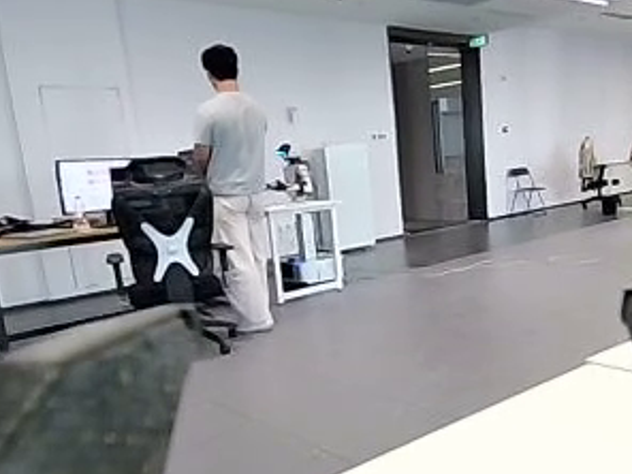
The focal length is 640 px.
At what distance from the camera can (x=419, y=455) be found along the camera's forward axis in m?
0.520

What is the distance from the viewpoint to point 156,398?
0.281 ft

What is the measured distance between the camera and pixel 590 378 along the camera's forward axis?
25.58 inches

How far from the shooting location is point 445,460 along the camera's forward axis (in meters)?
0.511
